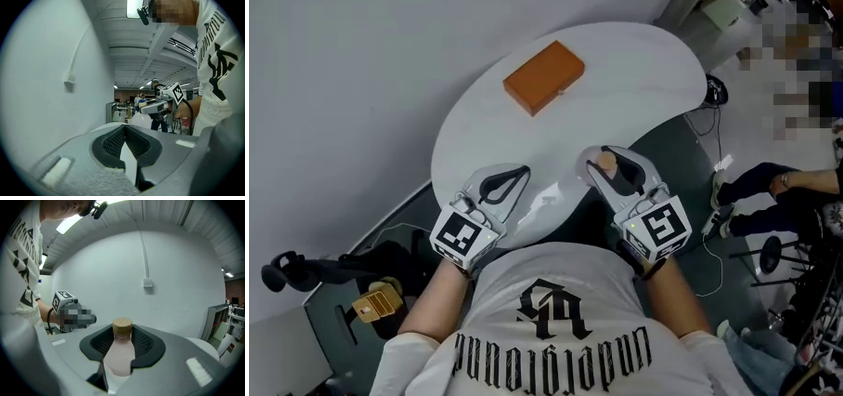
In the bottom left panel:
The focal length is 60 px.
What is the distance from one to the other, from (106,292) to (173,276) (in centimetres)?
82.4

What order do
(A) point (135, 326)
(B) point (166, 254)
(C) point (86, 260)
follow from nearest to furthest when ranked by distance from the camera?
(A) point (135, 326) → (B) point (166, 254) → (C) point (86, 260)

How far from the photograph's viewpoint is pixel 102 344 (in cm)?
6.5

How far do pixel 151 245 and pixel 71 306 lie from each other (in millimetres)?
968

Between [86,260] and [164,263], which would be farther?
[86,260]

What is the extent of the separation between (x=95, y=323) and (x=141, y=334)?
900 millimetres

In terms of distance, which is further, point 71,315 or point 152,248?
point 152,248

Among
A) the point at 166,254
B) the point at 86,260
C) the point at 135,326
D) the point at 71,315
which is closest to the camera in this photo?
the point at 135,326

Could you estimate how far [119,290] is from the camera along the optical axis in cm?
67.0

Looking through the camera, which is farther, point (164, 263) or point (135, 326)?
point (164, 263)

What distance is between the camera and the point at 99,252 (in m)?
0.76

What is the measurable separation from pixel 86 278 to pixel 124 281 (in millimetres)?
626

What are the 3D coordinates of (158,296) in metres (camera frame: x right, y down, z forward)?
(0.377, 0.007, 0.560)

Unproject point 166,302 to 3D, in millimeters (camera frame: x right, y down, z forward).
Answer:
(472, 61, 536)

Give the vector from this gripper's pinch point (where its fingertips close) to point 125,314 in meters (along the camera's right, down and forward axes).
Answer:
(0.036, 0.160, 0.549)

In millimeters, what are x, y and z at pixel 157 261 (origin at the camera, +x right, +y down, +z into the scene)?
(403, -407, 545)

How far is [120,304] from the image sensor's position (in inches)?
26.37

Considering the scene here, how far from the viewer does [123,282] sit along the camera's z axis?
25.79 inches

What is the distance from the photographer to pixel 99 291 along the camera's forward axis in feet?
2.44

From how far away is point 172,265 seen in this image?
1.649 feet

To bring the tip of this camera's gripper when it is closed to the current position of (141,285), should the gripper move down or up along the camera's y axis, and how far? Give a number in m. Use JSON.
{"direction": "up", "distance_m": 0.166}

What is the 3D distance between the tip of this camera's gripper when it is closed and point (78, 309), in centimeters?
19.9

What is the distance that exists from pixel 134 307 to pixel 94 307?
56.0cm

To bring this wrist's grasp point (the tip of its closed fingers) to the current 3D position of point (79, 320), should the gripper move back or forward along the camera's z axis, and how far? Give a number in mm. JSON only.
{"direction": "forward", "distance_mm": 51}

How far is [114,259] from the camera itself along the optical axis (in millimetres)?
684

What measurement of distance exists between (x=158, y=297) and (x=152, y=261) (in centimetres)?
40.8

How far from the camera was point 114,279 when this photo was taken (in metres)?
0.69
